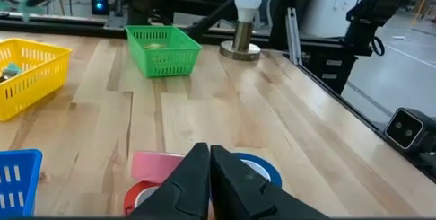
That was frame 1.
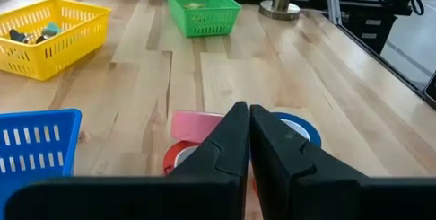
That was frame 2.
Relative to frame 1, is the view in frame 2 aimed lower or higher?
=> lower
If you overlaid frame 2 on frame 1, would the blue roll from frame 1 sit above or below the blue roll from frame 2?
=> below
